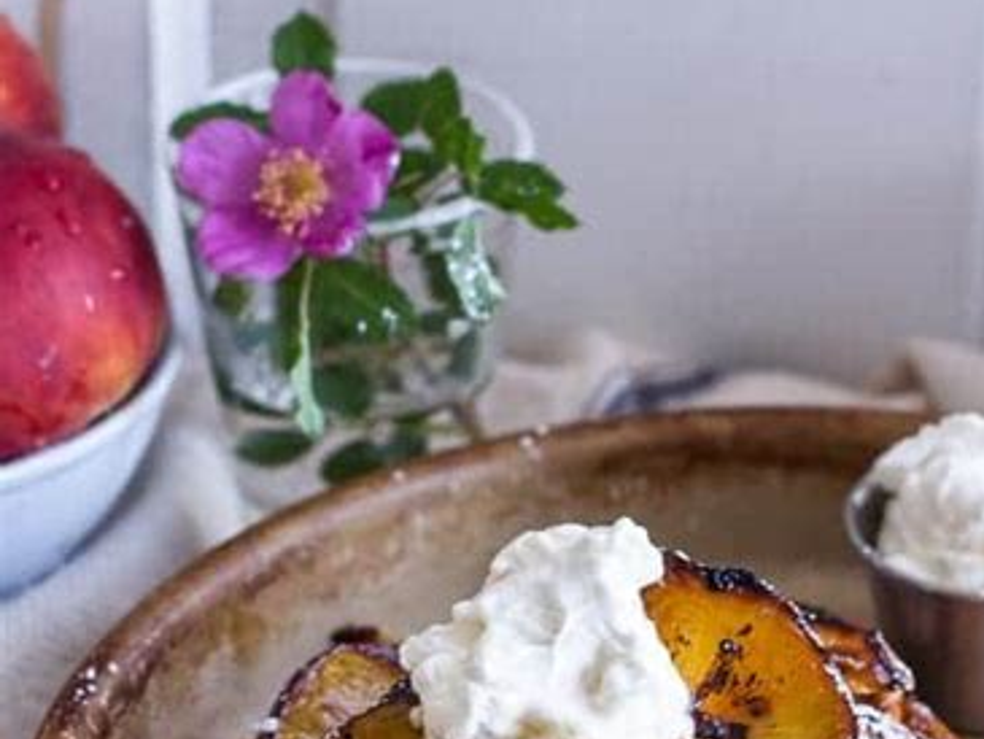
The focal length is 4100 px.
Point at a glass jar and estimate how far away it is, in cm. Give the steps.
Pixel: (386, 362)
Edges: (273, 503), (489, 93)
Size in pixels = √((489 − 273)² + (503 − 93)²) = 463 px
Real size ≈ 10.4 cm
Depth = focal length × real size ÷ size in pixels = 4100 × 10.4 ÷ 463 = 92.1 cm
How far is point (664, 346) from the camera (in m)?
1.048
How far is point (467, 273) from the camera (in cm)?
90.8
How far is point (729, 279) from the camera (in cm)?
103.5
